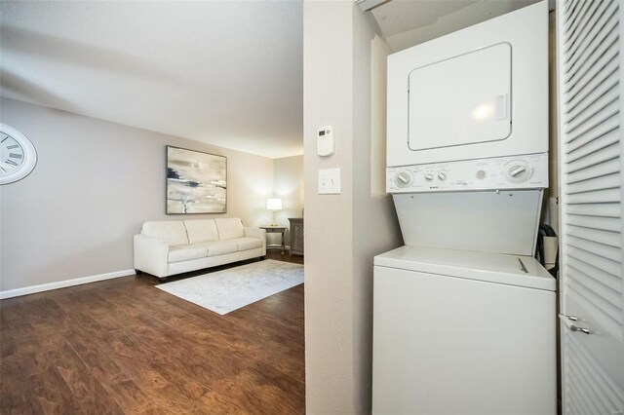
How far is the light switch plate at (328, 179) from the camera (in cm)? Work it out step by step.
Edge pixels: (329, 168), (329, 194)
Physical size ≈ 11.8 cm
Size in the image = 194 − 168 = 26 px
Focal length ≈ 250 px
Distance from the camera = focal length × physical size ÷ size in the image = 250 × 11.8 ÷ 26 = 113.5 cm
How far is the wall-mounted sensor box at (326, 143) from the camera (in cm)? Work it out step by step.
Edge pixels: (325, 126), (325, 157)
Physical size ≈ 14.0 cm
Size in the image = 157 − 126 = 31 px
Distance from the camera = focal length × physical size ÷ size in the image = 250 × 14.0 ÷ 31 = 112.9 cm
